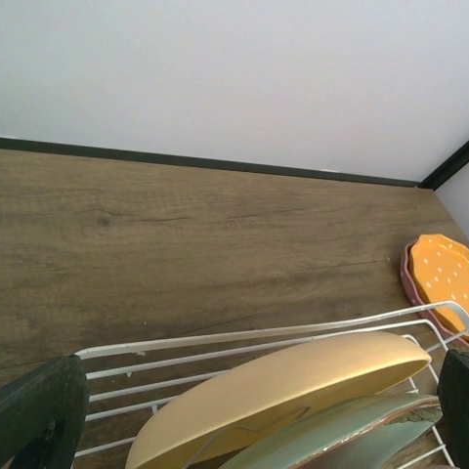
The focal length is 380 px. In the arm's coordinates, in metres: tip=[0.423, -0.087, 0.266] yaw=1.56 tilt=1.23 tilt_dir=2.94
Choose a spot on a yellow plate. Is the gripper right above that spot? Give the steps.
Yellow plate: pixel (234, 409)
Where the gripper would land: below the picture
Gap right in the picture ~ 0.026 m
Gap up in the picture ~ 0.019 m
Picture right, in the arm's axes = (cos(yaw), sin(yaw)) = (cos(1.56), sin(1.56)) = (0.011, 1.000)
Picture up, in the arm's axes = (-sin(yaw), cos(yaw)) = (-1.000, 0.011)
Move = gap right * picture right + gap up * picture up = 0.026 * (0.011, 1.000) + 0.019 * (-1.000, 0.011) = (-0.019, 0.026) m
Goal = tip + move = (0.423, -0.087) + (-0.019, 0.026) = (0.404, -0.061) m
Length of the move = sqrt((-0.019)**2 + 0.026**2) = 0.032 m
Lined up (within 0.02 m)? 0.032 >= 0.02, so no
